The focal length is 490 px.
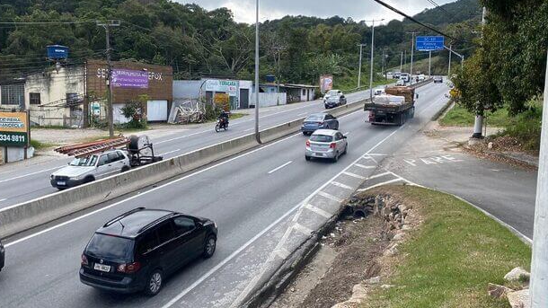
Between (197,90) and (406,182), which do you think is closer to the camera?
(406,182)

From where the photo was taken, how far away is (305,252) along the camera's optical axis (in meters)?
13.2

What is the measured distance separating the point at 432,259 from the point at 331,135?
15.6 m

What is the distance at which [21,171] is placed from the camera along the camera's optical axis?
2687 centimetres

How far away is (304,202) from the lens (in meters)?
17.8

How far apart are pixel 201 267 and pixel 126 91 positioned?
138 feet

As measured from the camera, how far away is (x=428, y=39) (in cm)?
5078

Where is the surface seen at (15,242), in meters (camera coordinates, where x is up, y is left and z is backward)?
(-2.39, 7.03, -13.51)

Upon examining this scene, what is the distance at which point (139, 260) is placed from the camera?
9946mm

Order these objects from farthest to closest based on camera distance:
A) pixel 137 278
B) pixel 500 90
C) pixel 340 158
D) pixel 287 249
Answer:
pixel 340 158 → pixel 500 90 → pixel 287 249 → pixel 137 278

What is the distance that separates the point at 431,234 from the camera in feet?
39.9

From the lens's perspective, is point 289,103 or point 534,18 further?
point 289,103

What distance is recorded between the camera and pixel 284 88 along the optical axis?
76.4m

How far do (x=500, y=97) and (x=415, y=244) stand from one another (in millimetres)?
17418

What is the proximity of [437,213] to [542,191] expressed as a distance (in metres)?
10.4

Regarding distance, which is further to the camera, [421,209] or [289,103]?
[289,103]

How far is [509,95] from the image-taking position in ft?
69.9

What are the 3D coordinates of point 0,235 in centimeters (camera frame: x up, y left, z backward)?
(-224, 750, -1361)

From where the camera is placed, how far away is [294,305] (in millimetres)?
10330

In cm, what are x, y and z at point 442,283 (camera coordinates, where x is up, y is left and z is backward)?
(-229, -298, -878)

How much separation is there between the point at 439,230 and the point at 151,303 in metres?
7.06

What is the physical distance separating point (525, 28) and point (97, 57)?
67.3 m

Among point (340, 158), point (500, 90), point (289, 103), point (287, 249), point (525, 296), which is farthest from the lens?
point (289, 103)
